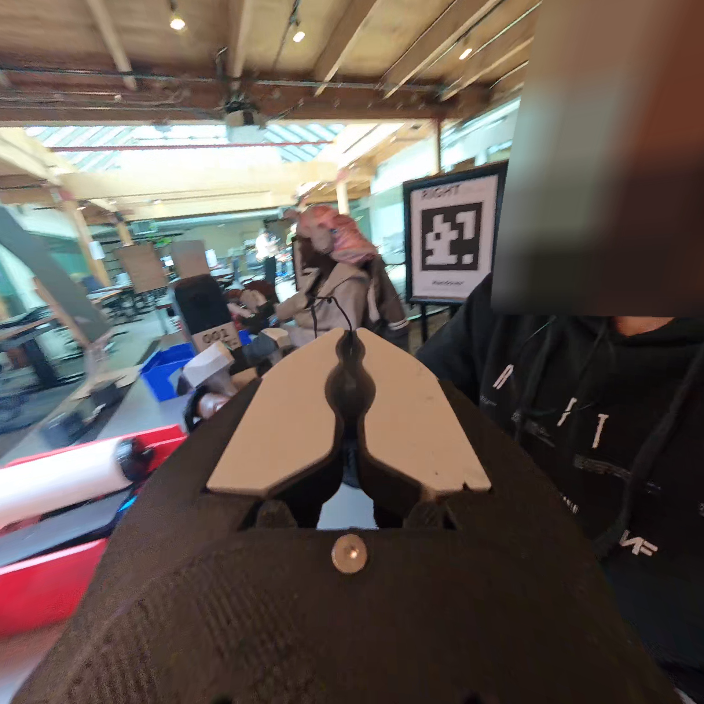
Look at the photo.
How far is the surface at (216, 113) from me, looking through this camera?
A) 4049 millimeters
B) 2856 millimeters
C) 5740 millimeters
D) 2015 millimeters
A
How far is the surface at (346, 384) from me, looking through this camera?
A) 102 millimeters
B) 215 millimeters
B
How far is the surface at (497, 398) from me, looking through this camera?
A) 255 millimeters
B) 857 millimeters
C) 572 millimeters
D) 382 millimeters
D
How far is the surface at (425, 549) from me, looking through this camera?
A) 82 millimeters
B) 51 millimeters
B
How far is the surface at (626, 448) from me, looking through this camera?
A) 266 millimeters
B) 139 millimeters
A
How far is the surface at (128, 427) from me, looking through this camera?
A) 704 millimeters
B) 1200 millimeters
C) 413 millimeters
A
